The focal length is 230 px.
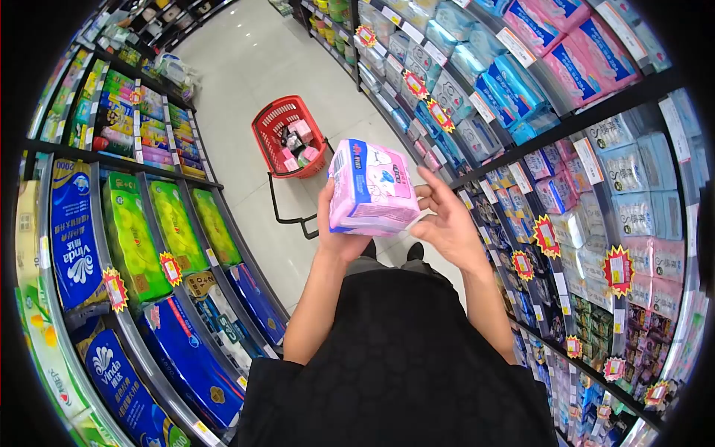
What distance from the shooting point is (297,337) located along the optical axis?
349mm

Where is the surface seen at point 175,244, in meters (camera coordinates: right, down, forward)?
(-0.875, 0.028, 0.800)

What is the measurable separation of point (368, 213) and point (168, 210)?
1124 millimetres

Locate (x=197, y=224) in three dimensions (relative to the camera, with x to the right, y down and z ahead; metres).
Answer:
(-0.920, -0.077, 1.021)

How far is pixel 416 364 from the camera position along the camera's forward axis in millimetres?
247

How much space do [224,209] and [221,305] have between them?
75.7 centimetres

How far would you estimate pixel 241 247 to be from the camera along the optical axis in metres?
1.36

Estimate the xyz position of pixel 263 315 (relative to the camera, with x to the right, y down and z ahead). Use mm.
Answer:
(-565, 434, 1150)

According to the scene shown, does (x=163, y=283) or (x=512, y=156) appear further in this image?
(x=163, y=283)

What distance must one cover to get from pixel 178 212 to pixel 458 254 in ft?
4.12

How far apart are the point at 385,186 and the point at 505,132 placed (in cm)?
50.5

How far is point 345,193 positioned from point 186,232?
1.10 meters

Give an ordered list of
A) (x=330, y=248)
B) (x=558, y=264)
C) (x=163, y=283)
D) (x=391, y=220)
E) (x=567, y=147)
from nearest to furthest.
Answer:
(x=391, y=220) → (x=330, y=248) → (x=567, y=147) → (x=558, y=264) → (x=163, y=283)

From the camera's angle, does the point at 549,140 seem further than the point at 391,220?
Yes

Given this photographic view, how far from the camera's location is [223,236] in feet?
3.98

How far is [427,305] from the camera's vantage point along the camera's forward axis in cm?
38.2

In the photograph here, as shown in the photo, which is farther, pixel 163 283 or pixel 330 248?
pixel 163 283

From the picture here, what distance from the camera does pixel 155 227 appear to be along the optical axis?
0.68 meters

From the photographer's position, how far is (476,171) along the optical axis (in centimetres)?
78.2

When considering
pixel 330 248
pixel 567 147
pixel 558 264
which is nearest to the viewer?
pixel 330 248

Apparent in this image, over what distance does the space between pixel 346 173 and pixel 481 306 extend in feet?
0.89

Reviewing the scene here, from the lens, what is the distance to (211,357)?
653mm

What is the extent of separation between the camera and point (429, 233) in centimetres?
24.7
